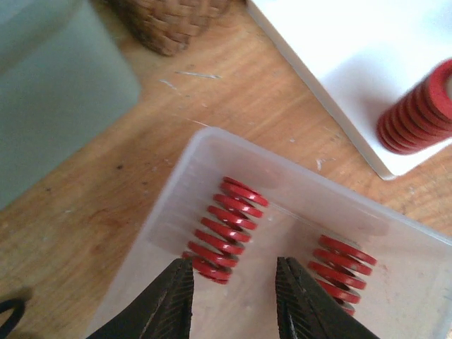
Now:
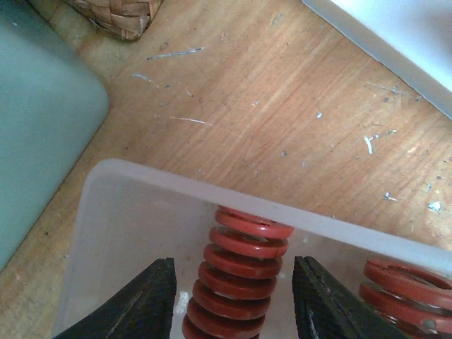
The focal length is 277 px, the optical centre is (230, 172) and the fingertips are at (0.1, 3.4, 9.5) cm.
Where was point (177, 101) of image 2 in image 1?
[193, 108]
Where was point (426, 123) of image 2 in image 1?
[351, 158]
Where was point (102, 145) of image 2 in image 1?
[121, 126]
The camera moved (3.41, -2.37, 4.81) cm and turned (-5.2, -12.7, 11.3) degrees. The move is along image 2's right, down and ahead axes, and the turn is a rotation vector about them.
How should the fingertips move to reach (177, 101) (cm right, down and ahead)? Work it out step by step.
Match in image 1: (193, 108)
Lens distortion: small
With the camera's turn undone = (193, 108) rotated by (5.2, 12.7, -11.3) degrees = (240, 84)
Shift in x = 240 - 177 = 63 px
Pixels from centre = 240 - 230 = 10 px
Depth = (focal length * move right - pixels from centre * move ahead) / shift = (277 * 3.41 - 10 * 4.81) / 63 = (944.57 - 48.1) / 63 = 896.47 / 63 = 14.2 cm
Right of the camera = (x - centre x) * depth / focal length = (177 - 230) * 14.2 / 277 = -2.7 cm
Down from the camera = (y - centre y) * depth / focal length = (101 - 172) * 14.2 / 277 = -3.6 cm
Offset = (right, down, depth) - fingertips = (-2.7, -3.6, 14.2) - (0.1, 3.4, 9.5) = (-2.8, -7.0, 4.7) cm
Between the fingers? no
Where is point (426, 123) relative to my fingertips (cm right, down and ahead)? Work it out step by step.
Match in image 1: (351, 158)
Lens distortion: small
With the camera's turn undone = (351, 158) rotated by (5.2, 12.7, -11.3) degrees = (427, 95)
Shift in y = 95 - 123 = -28 px
Pixels from centre = 95 - 172 = -77 px
Depth = (focal length * move down - pixels from centre * move ahead) / shift = (277 * (-2.37) - (-77) * 4.81) / (-28) = (-656.49 - (-370.37)) / (-28) = -286.12 / (-28) = 10.2 cm
Right of the camera = (x - centre x) * depth / focal length = (426 - 230) * 10.2 / 277 = 7.2 cm
Down from the camera = (y - centre y) * depth / focal length = (123 - 172) * 10.2 / 277 = -1.8 cm
Offset = (right, down, depth) - fingertips = (7.2, -1.8, 10.2) - (0.1, 3.4, 9.5) = (7.1, -5.2, 0.7) cm
Between the fingers? no
